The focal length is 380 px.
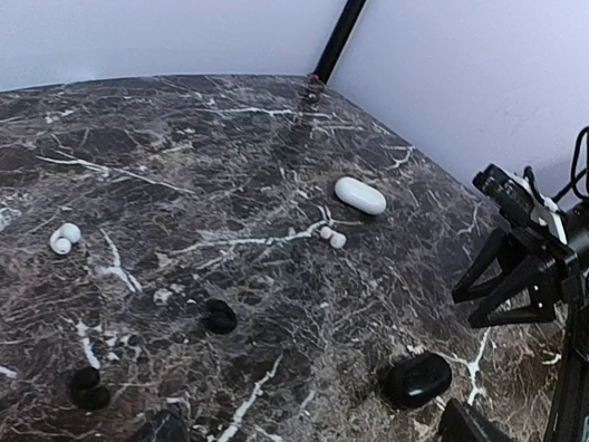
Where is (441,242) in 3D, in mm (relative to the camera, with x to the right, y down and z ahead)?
(195, 29, 485)

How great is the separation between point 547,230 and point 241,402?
269 millimetres

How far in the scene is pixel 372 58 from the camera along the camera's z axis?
826 mm

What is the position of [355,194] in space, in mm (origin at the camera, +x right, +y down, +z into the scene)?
(73, -31, 454)

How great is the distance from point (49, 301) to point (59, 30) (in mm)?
398

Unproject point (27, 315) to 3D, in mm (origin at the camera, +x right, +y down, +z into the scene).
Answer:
(-181, 62, 210)

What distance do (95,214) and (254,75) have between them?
1.637ft

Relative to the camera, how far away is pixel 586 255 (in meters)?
0.270

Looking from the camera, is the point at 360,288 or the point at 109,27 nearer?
the point at 360,288

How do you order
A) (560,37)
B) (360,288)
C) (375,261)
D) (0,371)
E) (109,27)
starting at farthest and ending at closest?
(560,37), (109,27), (375,261), (360,288), (0,371)

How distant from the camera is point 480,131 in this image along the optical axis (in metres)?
0.707

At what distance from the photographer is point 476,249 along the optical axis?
511mm

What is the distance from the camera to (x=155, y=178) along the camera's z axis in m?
0.368

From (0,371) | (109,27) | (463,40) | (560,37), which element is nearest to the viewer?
(0,371)

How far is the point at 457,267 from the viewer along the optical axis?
17.90 inches

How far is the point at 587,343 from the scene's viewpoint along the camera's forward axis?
0.418 meters

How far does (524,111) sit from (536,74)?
0.256 feet

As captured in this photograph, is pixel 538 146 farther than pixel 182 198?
Yes

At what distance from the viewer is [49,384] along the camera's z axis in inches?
7.28

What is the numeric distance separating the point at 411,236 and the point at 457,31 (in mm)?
500

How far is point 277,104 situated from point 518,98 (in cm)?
46.8

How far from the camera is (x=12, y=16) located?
34.8 cm

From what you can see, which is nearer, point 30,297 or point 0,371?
point 0,371
